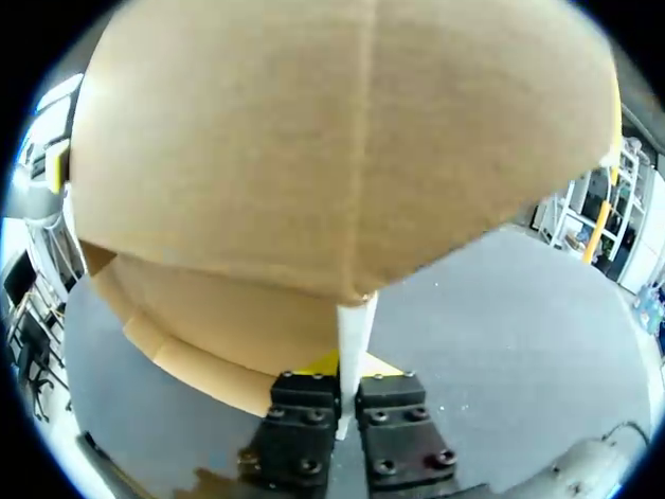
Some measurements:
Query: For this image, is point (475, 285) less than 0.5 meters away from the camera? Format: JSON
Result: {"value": true}
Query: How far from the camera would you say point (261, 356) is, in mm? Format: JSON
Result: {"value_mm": 128}
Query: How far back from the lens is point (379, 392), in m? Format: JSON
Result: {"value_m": 0.062}
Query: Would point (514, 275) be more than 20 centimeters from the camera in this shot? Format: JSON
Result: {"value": true}
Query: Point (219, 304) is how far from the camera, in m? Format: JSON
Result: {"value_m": 0.108}
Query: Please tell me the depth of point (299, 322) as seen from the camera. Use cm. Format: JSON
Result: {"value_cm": 10.2}
